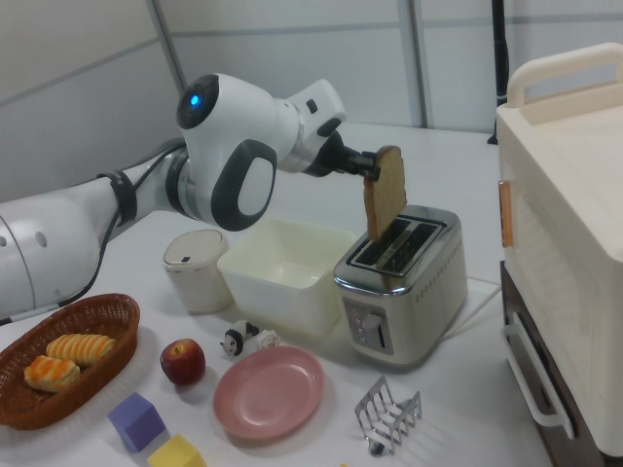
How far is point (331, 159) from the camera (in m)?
0.807
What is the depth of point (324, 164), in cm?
80.6
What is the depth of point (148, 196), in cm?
73.9
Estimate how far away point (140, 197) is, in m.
0.729
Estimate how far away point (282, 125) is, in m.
0.722
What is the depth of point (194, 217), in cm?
73.3
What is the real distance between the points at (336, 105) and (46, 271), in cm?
39.2
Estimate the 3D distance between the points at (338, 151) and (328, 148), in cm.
2.1
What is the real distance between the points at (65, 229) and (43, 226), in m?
0.020
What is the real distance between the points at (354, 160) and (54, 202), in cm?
41.7
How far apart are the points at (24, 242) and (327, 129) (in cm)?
38.5
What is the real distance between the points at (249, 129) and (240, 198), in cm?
8.1
